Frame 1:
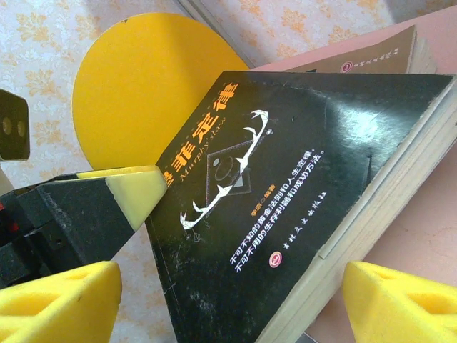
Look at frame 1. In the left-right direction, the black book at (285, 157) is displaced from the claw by 2.6 cm to the right.
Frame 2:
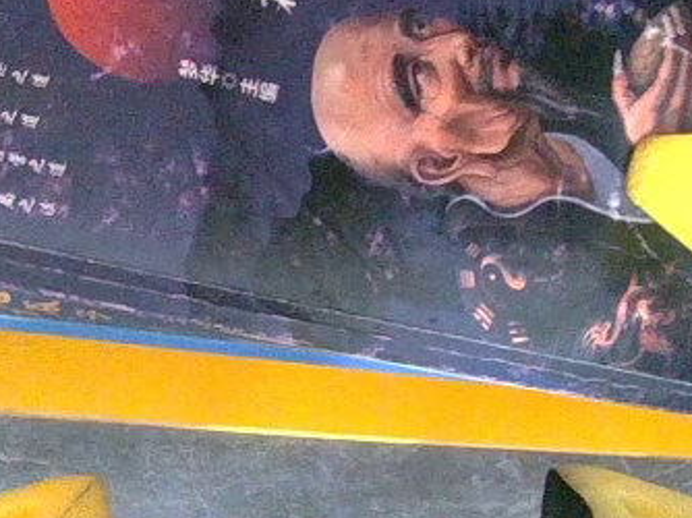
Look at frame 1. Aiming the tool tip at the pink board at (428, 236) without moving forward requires 7.4 cm to the right and 0.4 cm up.
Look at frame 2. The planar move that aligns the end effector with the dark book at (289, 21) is 0.9 cm to the left and 3.2 cm up.
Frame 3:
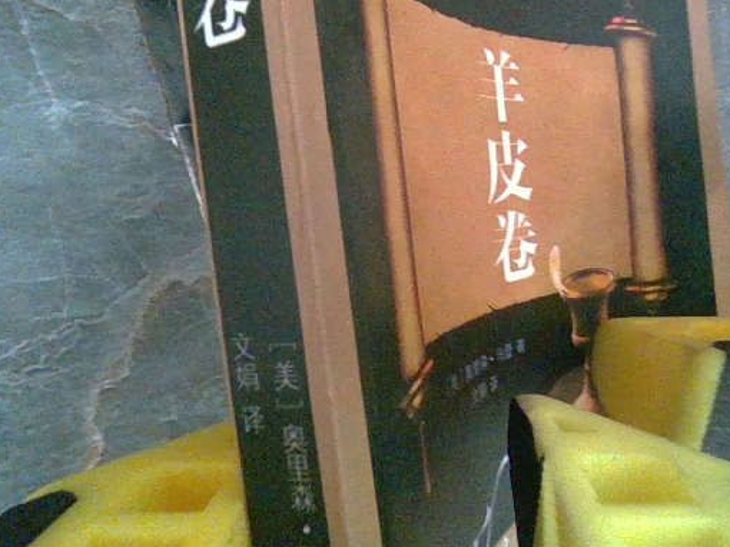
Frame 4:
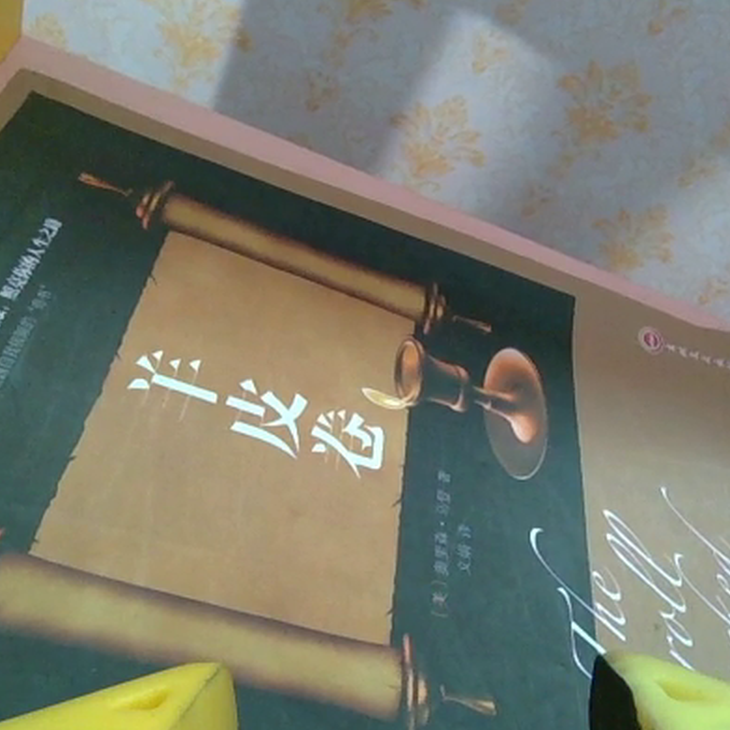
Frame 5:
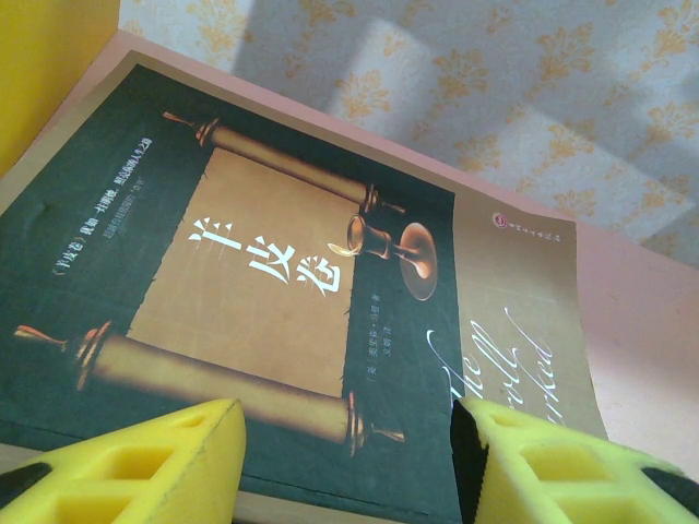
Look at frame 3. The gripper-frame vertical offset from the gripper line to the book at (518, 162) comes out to 2.9 cm up.
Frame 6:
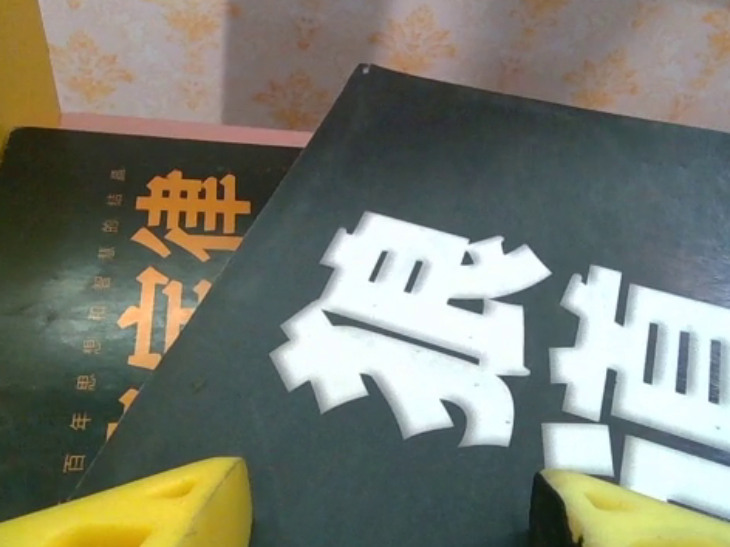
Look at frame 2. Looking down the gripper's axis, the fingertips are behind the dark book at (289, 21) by 10.6 cm.
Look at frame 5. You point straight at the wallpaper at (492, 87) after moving 13.5 cm to the right and 4.5 cm up.
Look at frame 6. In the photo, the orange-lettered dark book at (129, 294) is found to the left of the gripper.
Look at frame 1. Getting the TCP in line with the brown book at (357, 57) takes 6.7 cm to the right and 6.1 cm up.
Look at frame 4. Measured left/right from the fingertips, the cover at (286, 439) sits 2.8 cm to the left.
